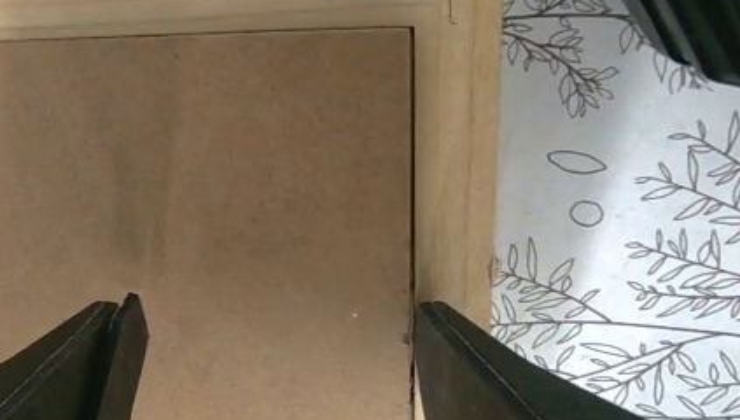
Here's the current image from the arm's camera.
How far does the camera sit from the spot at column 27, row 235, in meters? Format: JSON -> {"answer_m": 0.162}
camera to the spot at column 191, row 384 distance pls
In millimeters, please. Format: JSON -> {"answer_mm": 174}
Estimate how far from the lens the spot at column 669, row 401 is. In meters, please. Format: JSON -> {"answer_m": 0.174}
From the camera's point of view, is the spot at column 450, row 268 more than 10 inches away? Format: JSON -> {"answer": false}
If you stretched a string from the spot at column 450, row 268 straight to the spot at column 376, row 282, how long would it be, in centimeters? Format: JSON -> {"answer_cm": 1.6}
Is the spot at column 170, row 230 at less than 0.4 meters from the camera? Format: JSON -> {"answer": true}
